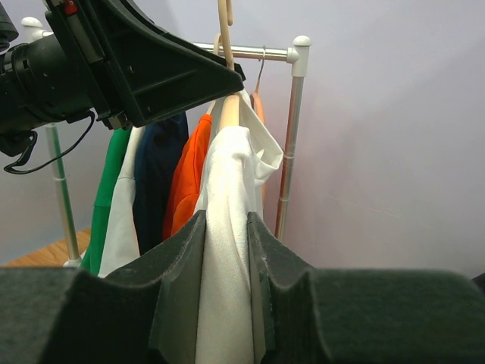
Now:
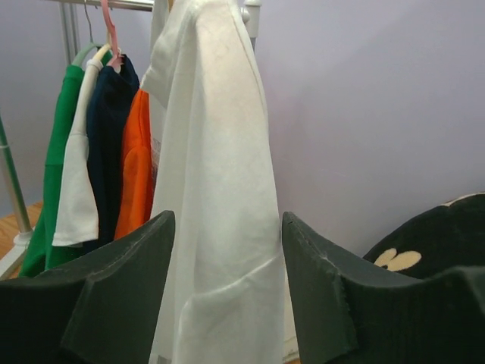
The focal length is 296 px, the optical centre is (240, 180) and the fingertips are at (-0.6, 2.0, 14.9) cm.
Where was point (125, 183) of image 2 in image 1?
[175, 229]
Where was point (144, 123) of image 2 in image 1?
[197, 169]
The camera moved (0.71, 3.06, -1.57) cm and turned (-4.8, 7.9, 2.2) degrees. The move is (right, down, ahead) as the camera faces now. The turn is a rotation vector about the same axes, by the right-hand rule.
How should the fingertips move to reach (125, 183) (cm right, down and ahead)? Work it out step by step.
Match in image 1: (175, 229)
Lens distortion: small
Corrected for the turn = (175, 229) rotated by (4.8, -7.9, -2.2) degrees = (133, 209)
Shift in y = 209 - 183 = 26 px
Pixels from centre = 209 - 180 = 29 px
Depth = (focal length * move down - pixels from centre * move ahead) / shift = (296 * 3.06 - 29 * (-1.57)) / 26 = (905.76 - (-45.53)) / 26 = 951.29 / 26 = 36.6 cm
Right of the camera = (x - centre x) * depth / focal length = (125 - 240) * 36.6 / 296 = -14.2 cm
Down from the camera = (y - centre y) * depth / focal length = (183 - 180) * 36.6 / 296 = 0.4 cm
Offset = (right, down, depth) - fingertips = (-14.2, 0.4, 36.6) - (-0.6, 2.0, 14.9) = (-13.6, -1.6, 21.7) cm
Between the fingers? no
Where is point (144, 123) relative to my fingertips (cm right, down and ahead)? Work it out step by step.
Match in image 1: (197, 169)
Lens distortion: small
Corrected for the turn = (197, 169) rotated by (4.8, -7.9, -2.2) degrees = (153, 146)
Shift in y = 146 - 123 = 23 px
Pixels from centre = 146 - 180 = -34 px
Depth = (focal length * move down - pixels from centre * move ahead) / shift = (296 * 3.06 - (-34) * (-1.57)) / 23 = (905.76 - 53.38) / 23 = 852.38 / 23 = 37.1 cm
Right of the camera = (x - centre x) * depth / focal length = (144 - 240) * 37.1 / 296 = -12.0 cm
Down from the camera = (y - centre y) * depth / focal length = (123 - 180) * 37.1 / 296 = -7.1 cm
Offset = (right, down, depth) - fingertips = (-12.0, -7.1, 37.1) - (-0.6, 2.0, 14.9) = (-11.4, -9.1, 22.2) cm
Between the fingers? no
